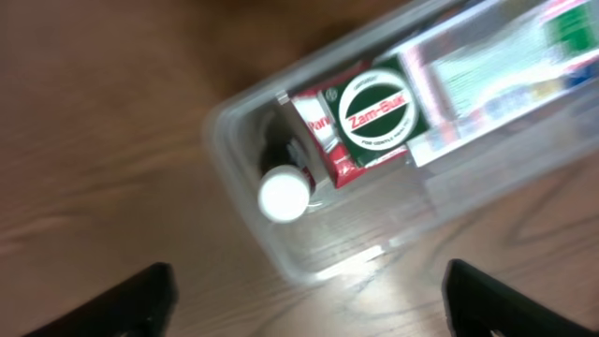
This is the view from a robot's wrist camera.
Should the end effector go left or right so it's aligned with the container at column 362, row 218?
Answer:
right
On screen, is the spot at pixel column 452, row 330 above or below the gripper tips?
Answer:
below
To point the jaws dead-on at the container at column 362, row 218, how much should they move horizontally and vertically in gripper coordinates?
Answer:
62 mm right, 107 mm down
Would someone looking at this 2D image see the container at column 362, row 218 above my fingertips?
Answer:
yes
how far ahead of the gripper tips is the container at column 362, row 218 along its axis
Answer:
approximately 183 mm
